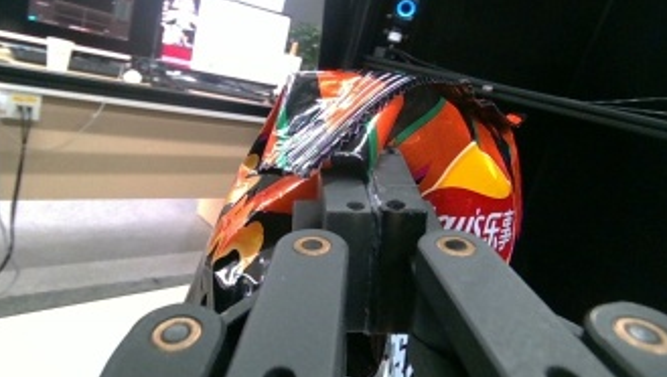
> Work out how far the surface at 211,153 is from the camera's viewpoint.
1.79 meters from the camera.
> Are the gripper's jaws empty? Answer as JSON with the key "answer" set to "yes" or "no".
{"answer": "no"}
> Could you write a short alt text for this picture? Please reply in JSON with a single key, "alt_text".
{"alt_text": "A dark robotic gripper holding a shiny, colorful snack bag, with a desk and screens in the background."}
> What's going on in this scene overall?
A dark gray mechanical gripper is clasping a shiny packet decorated in orange, black, red and green. Behind it on the left is a desk with screens and a few items on top, while the right side of the background is mostly black.
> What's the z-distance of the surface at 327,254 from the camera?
Maybe 0.07 meters.
